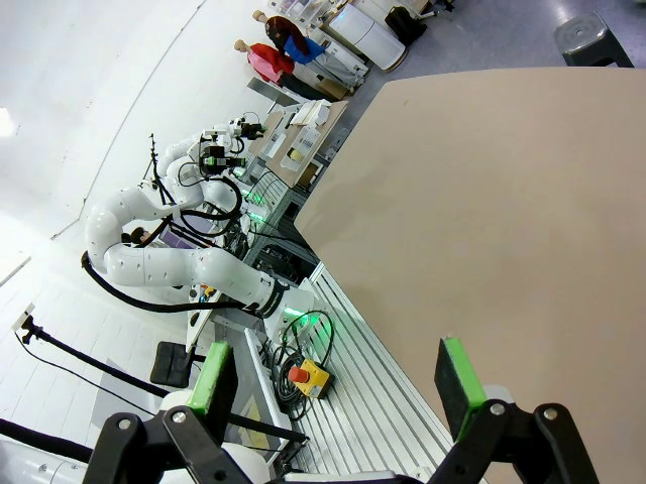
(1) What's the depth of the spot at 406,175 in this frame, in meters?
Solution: About 0.788 m
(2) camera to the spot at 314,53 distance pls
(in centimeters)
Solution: About 437.6 cm
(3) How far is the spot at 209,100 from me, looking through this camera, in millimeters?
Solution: About 4751 mm
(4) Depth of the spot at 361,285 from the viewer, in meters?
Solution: About 0.733 m
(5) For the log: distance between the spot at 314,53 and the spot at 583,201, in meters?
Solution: About 4.734 m
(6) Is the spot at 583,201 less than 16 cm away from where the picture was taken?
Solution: Nope
